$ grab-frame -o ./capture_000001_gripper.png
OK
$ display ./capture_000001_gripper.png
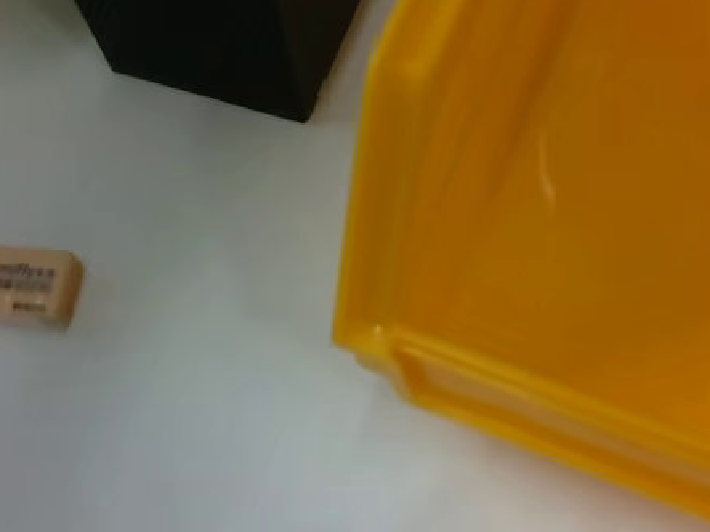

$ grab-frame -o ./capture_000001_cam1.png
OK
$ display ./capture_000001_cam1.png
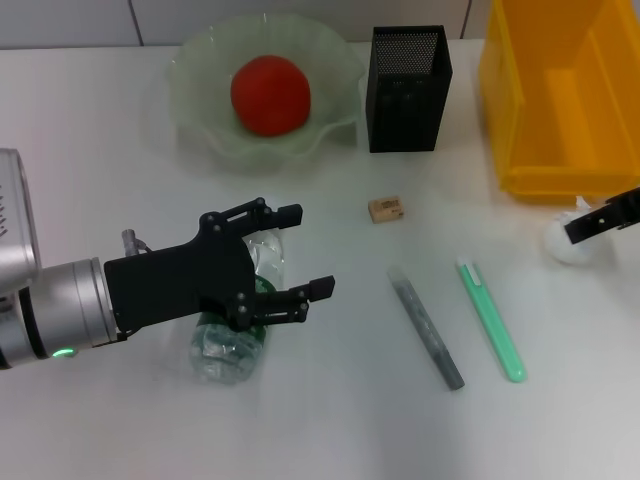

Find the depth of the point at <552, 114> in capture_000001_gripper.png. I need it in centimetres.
30.2
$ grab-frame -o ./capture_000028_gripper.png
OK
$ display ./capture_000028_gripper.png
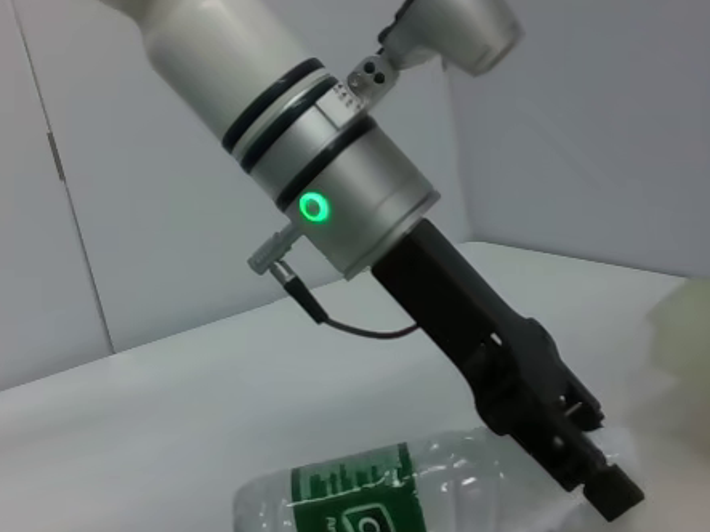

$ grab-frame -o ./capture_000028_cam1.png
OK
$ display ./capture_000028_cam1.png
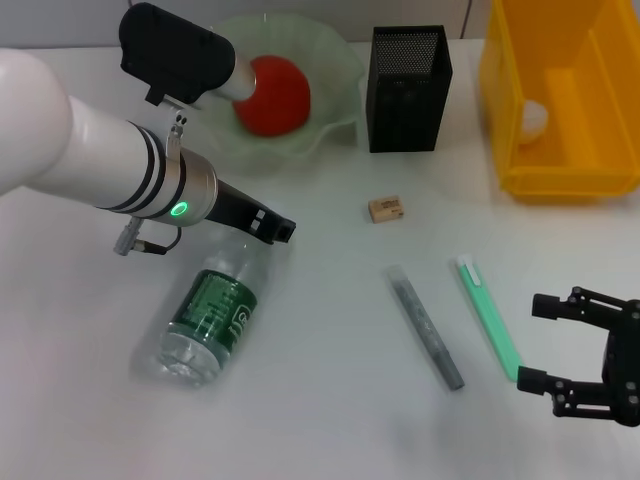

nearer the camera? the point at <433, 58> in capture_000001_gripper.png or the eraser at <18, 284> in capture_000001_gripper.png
point at <433, 58> in capture_000001_gripper.png
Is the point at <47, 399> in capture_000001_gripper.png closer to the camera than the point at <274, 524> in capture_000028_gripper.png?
Yes.
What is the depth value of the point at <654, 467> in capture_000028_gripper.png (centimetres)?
49.5
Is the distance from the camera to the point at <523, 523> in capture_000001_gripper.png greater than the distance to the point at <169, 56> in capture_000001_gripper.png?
No.
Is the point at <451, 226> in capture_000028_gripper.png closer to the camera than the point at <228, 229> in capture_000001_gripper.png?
No.
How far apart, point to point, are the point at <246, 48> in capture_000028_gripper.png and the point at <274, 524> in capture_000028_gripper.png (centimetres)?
20.3
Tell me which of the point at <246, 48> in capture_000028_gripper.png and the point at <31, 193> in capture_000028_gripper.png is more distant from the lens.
point at <31, 193> in capture_000028_gripper.png
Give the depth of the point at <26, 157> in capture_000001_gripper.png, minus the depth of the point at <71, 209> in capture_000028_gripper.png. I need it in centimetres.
-54.1
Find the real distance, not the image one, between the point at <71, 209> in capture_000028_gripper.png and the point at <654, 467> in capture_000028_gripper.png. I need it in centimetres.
55.9
